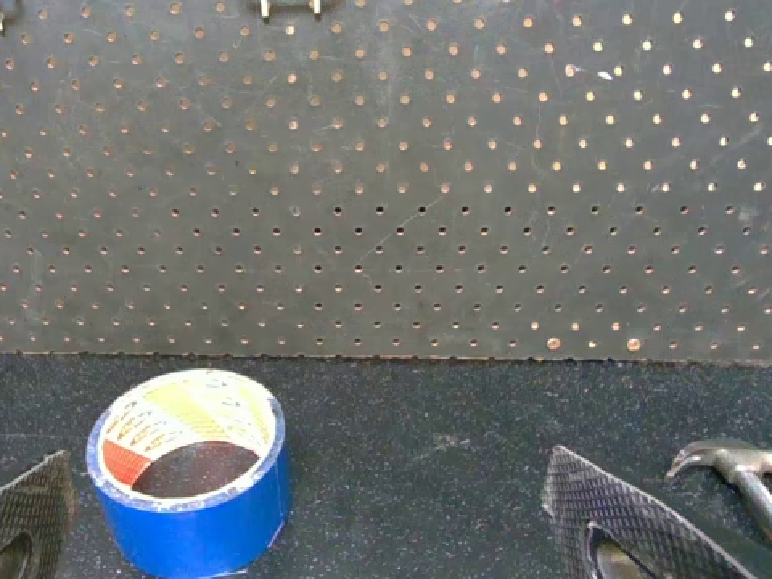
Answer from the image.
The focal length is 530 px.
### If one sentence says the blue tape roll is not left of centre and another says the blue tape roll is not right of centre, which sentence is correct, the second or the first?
the second

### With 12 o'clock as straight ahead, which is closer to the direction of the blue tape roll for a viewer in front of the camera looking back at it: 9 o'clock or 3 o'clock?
3 o'clock

